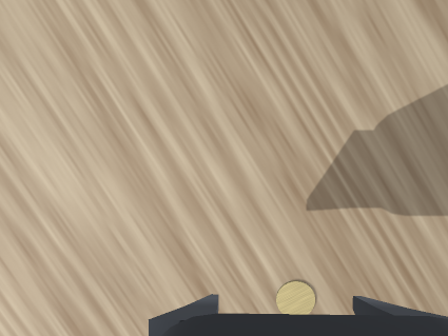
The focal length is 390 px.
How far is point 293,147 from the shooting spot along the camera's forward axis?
0.740 feet

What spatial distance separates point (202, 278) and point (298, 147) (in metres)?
0.10

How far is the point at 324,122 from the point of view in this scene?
0.22 m

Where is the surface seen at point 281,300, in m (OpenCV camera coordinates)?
(0.034, 0.078, 0.232)

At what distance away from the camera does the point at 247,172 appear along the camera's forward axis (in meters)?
0.23

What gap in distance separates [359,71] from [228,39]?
0.07 metres

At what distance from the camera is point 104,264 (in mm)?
231

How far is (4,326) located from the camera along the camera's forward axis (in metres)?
0.23

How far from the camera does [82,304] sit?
23.4cm

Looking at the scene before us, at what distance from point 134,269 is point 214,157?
82 mm

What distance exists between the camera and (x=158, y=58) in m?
0.22

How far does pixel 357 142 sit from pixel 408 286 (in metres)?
0.09

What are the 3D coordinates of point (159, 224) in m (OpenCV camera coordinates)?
(-0.038, 0.033, 0.229)

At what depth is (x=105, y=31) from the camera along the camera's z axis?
8.63 inches
